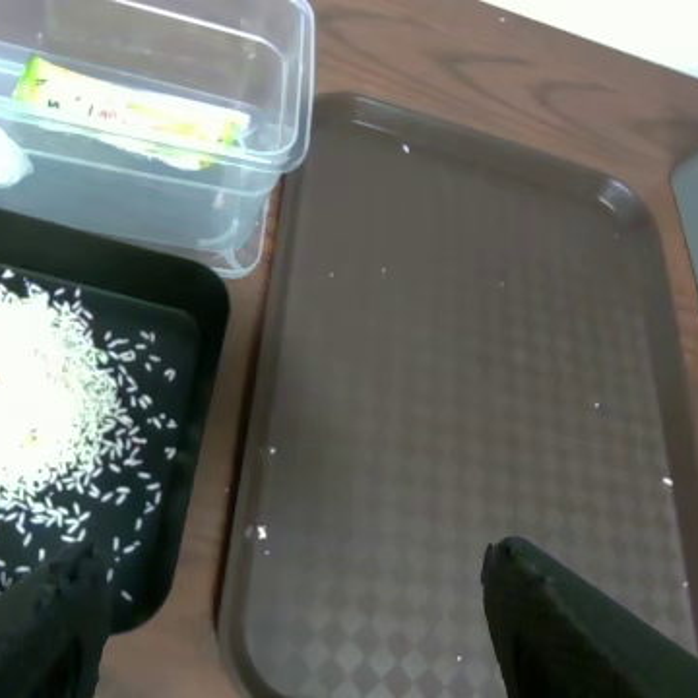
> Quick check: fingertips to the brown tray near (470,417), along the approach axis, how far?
Roughly 0.264 metres ahead of the tips.
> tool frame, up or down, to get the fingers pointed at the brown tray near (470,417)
It's down in the gripper's frame.
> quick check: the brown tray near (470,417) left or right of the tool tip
Looks like right.
